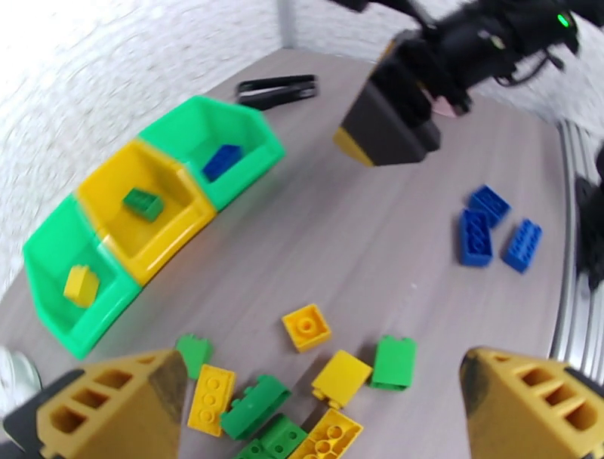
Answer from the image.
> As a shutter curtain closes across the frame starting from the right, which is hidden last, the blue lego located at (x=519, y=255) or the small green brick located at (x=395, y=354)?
the small green brick
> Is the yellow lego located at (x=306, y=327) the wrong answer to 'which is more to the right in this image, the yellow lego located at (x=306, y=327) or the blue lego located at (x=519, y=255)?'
yes
